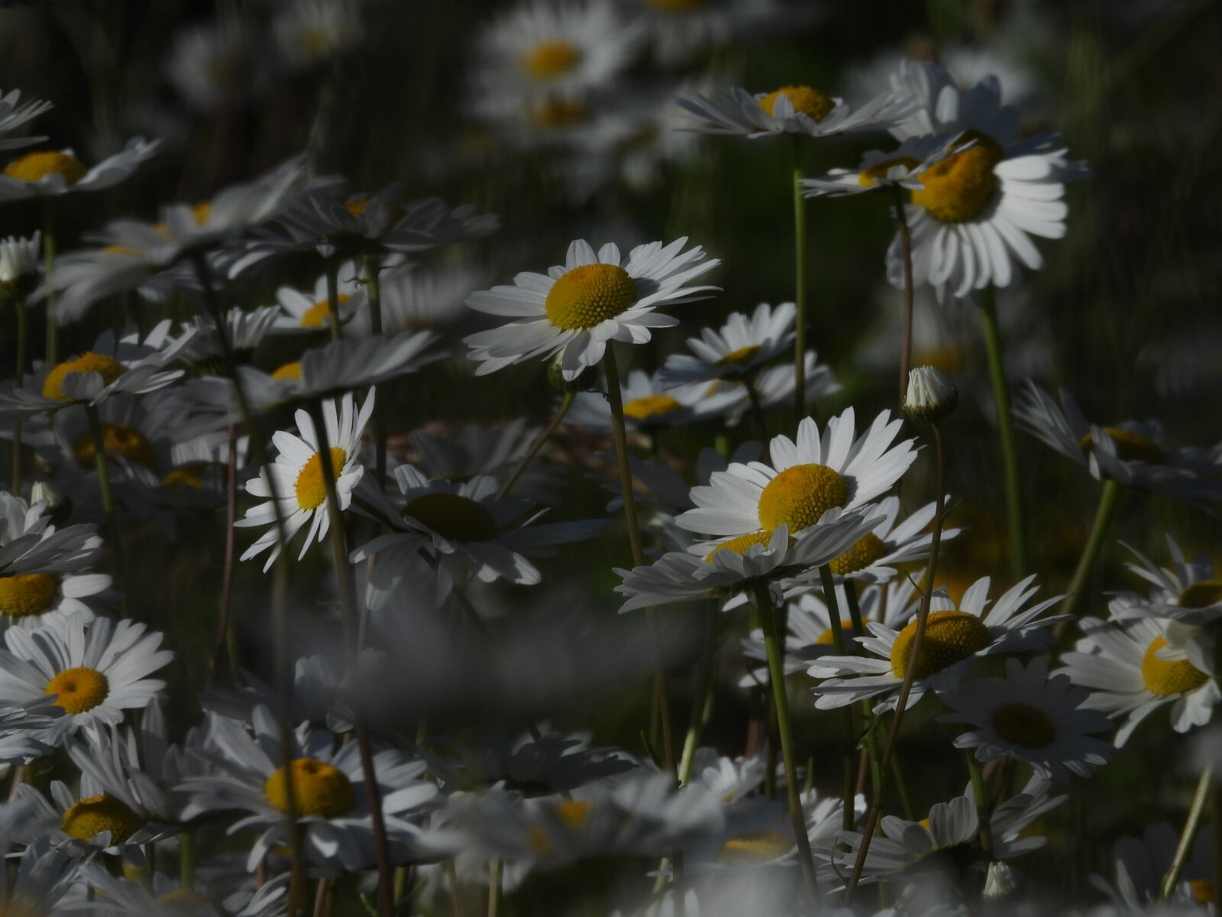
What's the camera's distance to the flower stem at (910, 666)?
13.1 inches.
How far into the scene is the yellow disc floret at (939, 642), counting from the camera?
14.4 inches.
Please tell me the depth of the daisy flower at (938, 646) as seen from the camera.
14.4 inches.
